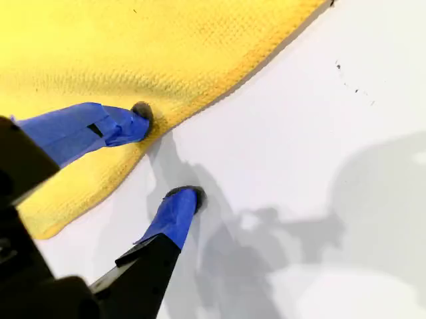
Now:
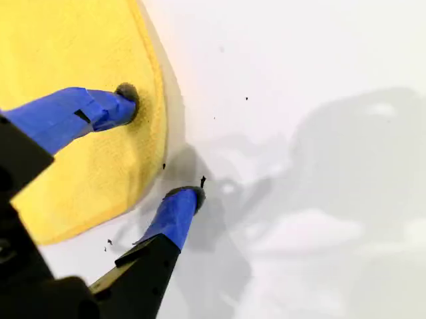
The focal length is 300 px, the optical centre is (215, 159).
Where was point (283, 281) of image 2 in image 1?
out of view
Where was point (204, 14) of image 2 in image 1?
out of view
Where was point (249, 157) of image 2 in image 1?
out of view
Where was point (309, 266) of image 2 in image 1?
out of view
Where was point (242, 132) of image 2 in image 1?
out of view
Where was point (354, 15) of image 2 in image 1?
out of view
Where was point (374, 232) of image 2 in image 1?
out of view
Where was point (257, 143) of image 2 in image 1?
out of view
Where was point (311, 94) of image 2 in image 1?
out of view
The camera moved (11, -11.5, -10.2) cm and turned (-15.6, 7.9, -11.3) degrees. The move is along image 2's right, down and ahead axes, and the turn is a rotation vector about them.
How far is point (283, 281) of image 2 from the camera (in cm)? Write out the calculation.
Same point in image 1: out of view, so can't triangulate
Estimated depth ~ 15.2 cm
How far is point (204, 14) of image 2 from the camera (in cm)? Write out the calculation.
Same point in image 1: out of view, so can't triangulate
Estimated depth ~ 13.6 cm
